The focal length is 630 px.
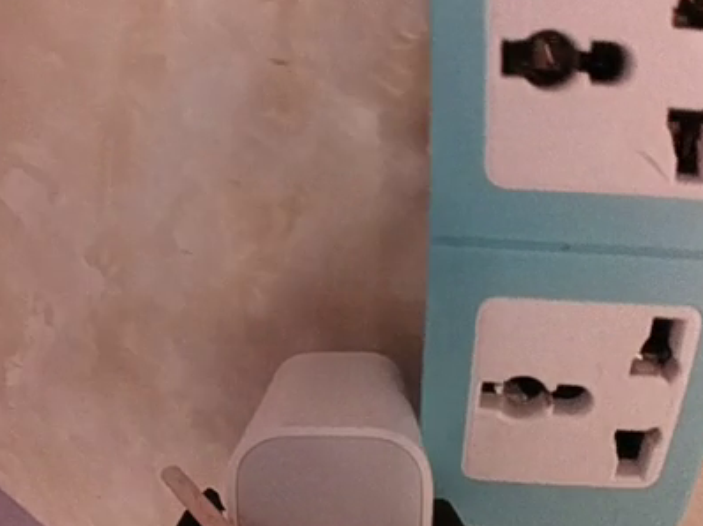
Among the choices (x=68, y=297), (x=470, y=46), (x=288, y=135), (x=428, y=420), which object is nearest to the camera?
(x=470, y=46)

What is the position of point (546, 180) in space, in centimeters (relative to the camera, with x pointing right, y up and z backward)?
(2.5, 1.0, -7.8)

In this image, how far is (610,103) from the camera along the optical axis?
72 mm

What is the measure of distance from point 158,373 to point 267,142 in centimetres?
6.6

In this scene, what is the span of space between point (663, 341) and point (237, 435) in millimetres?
102

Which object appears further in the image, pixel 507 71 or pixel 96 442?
pixel 96 442

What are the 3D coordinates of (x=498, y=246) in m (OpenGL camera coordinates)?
(0.020, 0.002, -0.082)

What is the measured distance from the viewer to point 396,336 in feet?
0.42

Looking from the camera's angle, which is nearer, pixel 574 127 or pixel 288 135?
pixel 574 127

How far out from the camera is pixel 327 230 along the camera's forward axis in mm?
122

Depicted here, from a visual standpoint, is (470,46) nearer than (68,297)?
Yes

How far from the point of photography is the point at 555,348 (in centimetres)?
8.6

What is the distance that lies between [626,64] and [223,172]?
80 mm

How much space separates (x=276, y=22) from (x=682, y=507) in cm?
11.3

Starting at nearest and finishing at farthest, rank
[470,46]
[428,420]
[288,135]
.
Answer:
[470,46]
[428,420]
[288,135]

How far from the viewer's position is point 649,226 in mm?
77

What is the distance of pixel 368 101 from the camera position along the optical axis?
0.363 ft

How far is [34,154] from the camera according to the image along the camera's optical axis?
13.2cm

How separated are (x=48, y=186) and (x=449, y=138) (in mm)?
100

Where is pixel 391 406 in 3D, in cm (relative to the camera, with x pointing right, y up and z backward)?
(0.6, -2.1, -9.0)

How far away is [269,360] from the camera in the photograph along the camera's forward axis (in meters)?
0.14

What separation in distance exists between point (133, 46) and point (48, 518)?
16.4 centimetres

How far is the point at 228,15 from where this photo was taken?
0.360ft
